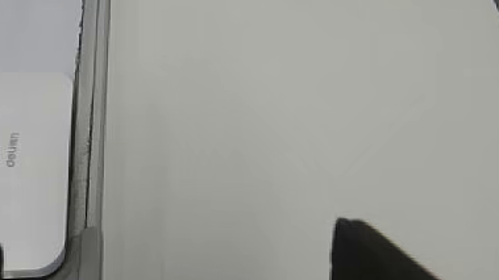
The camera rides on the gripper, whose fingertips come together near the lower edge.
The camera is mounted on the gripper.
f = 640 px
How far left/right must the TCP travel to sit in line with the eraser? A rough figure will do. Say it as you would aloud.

left by eight centimetres

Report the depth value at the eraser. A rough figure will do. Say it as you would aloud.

thirty-five centimetres

